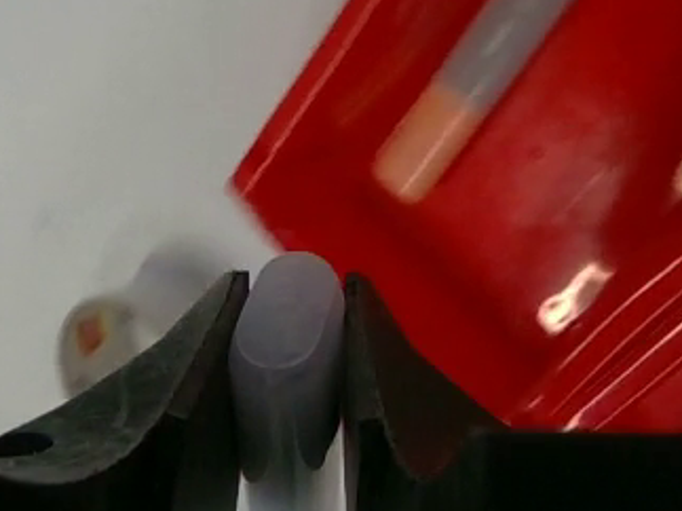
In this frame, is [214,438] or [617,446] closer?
[617,446]

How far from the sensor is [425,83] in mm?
288

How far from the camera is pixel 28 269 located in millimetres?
462

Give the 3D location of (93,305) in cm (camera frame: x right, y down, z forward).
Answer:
(-11.5, 2.3, 38.5)

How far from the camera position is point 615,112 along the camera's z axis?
272mm

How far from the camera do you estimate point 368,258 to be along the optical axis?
1.004 ft

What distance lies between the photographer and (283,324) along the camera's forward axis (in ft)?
0.375

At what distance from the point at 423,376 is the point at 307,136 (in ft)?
0.566

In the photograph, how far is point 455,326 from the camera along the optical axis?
0.302m

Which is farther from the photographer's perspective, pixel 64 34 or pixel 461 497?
pixel 64 34

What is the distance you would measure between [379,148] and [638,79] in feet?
0.305

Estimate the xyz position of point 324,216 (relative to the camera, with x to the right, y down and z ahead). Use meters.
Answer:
(-0.006, -0.015, 0.306)

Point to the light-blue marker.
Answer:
(290, 419)

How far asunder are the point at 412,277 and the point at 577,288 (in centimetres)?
5.9

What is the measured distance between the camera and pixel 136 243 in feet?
1.346

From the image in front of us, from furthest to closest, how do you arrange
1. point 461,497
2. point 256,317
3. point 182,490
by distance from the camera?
point 256,317 → point 182,490 → point 461,497

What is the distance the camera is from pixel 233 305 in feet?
0.417

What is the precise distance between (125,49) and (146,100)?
2.6cm
